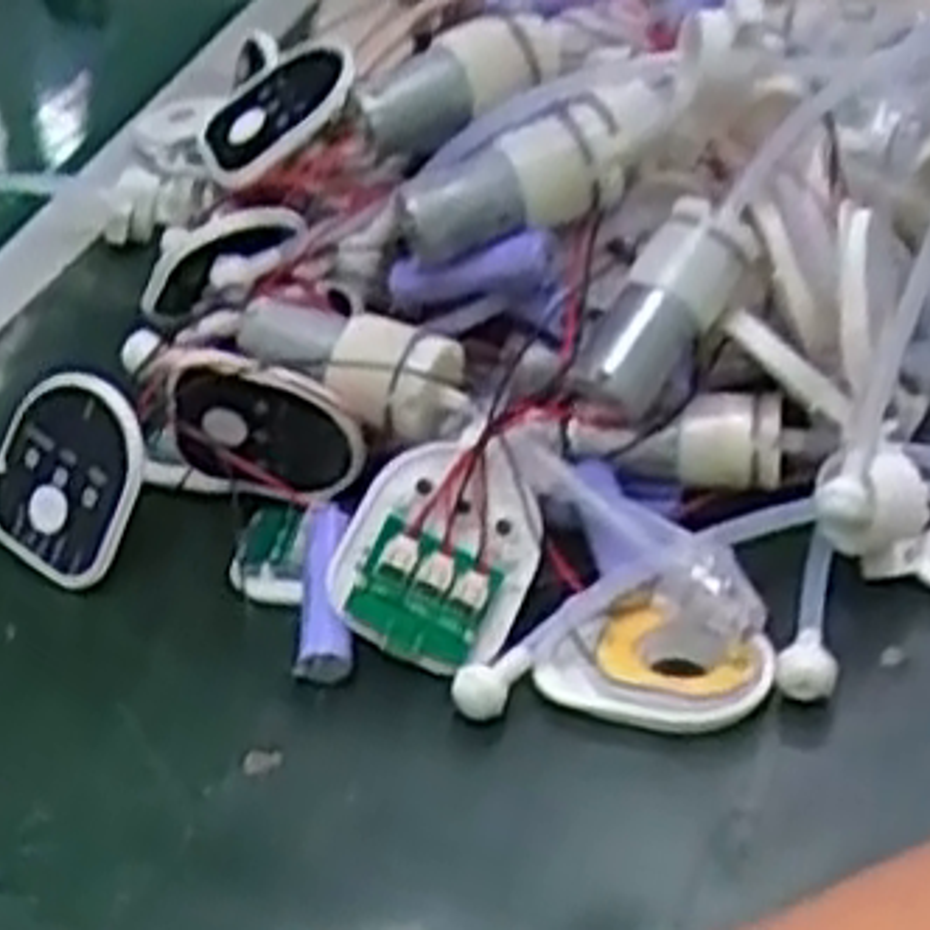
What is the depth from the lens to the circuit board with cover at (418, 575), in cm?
45.2
